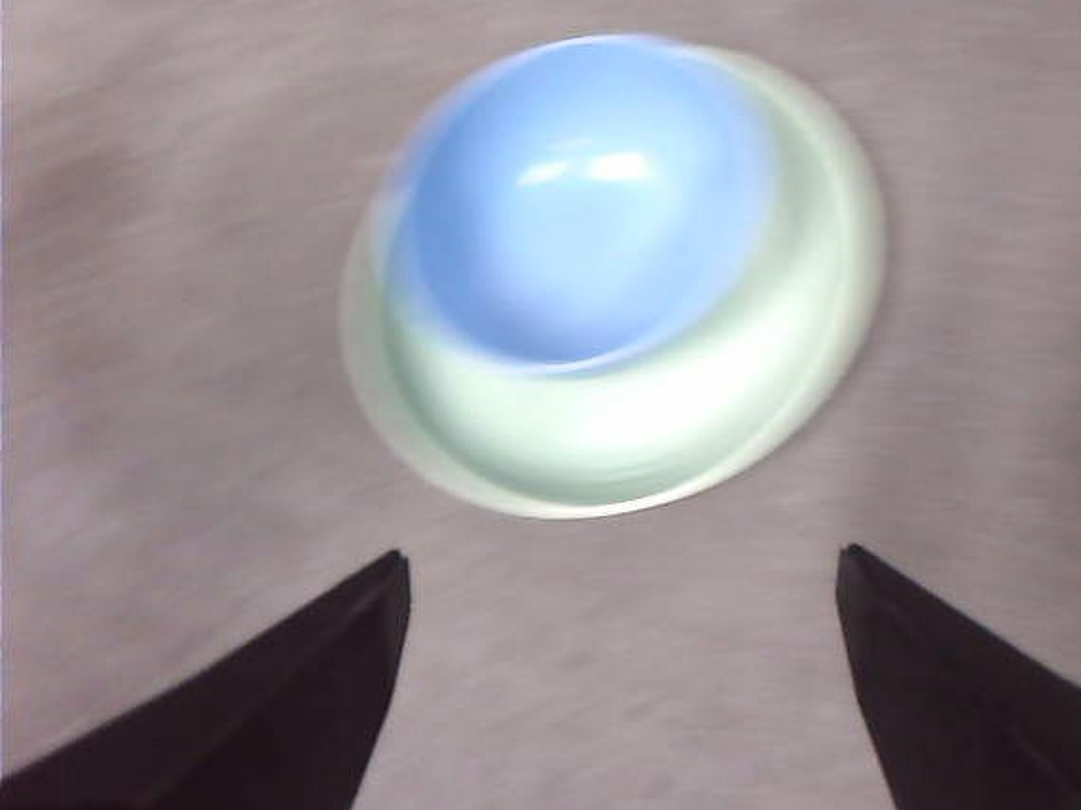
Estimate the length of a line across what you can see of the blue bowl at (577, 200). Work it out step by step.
Real size ≈ 13.0 cm
Edge pixels: (581, 40), (581, 368)
Size in pixels = 368 - 40 = 328 px
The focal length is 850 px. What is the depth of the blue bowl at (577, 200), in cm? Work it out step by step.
Distance from the camera = focal length · real size / size in pixels = 850 · 13.0 / 328 = 33.7 cm
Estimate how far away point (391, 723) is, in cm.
30.7
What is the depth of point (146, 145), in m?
0.423
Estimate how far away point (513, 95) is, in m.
0.350
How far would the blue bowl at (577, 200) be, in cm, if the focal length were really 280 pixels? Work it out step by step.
Distance from the camera = focal length · real size / size in pixels = 280 · 13.0 / 328 = 11.1 cm
